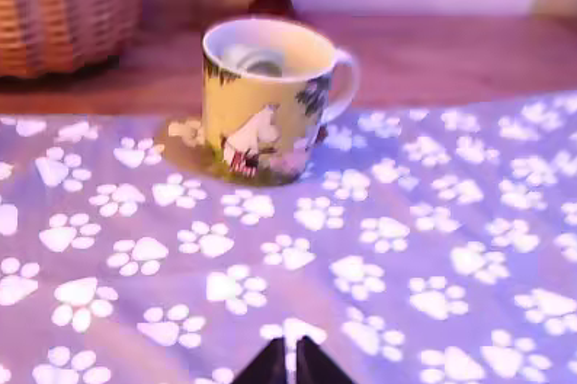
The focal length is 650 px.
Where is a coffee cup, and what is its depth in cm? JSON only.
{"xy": [263, 104], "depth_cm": 37.5}
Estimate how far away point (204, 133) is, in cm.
42.3
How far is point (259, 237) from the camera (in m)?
0.377
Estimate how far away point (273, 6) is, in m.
0.596
